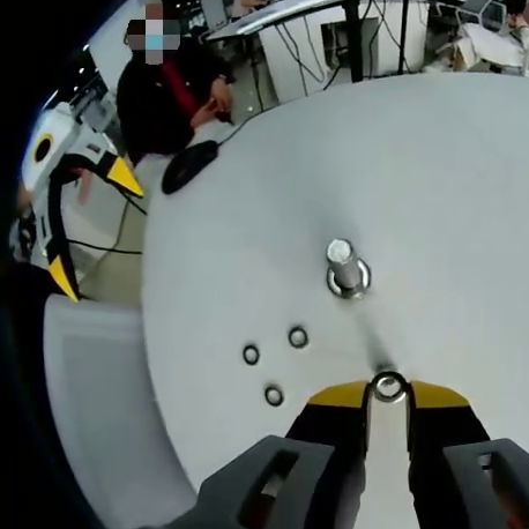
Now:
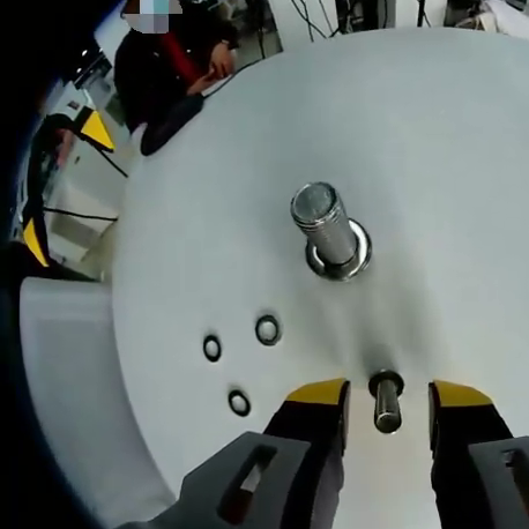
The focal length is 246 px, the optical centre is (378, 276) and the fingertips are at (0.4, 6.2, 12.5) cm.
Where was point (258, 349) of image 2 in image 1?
[290, 352]
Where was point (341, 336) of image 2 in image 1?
[355, 340]
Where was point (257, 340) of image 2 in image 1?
[289, 345]
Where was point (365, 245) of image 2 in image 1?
[366, 274]
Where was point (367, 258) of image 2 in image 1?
[369, 283]
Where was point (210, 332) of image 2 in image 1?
[249, 342]
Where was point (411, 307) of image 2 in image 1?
[407, 319]
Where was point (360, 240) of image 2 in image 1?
[363, 271]
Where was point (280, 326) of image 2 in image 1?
[307, 334]
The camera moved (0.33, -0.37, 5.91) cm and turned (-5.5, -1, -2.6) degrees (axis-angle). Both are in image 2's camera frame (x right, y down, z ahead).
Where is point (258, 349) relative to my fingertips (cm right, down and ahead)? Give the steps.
In image 1: (290, 352)
Lens distortion: too large to triangulate
Depth by eye ≈ 13.4 cm
Right of the camera ≈ -7.4 cm
Down from the camera ≈ 4.5 cm
From the fingertips = (right, down, depth) − fingertips = (-7.4, 4.5, 13.4) − (0.4, 6.2, 12.5) = (-7.8, -1.7, 0.9) cm
Between the fingers? no
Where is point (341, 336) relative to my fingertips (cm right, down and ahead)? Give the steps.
In image 1: (355, 340)
Lens distortion: small
Corrected for the turn = (355, 340) rotated by (5.5, 1, 2.6) degrees = (357, 314)
Disparity in y = 314 − 336 = -22 px
Pixels from centre = 314 − 276 = 38 px
Depth = (focal length × move down − pixels from centre × move ahead) / disparity = (246 × (-0.37) − 38 × 5.91) / (-22) = (-91.02 − 224.58) / (-22) = -315.6 / (-22) = 14.3 cm
Right of the camera ≈ -2.3 cm
Down from the camera ≈ 3.6 cm
From the fingertips = (right, down, depth) − fingertips = (-2.3, 3.6, 14.3) − (0.4, 6.2, 12.5) = (-2.7, -2.6, 1.8) cm
Between the fingers? no
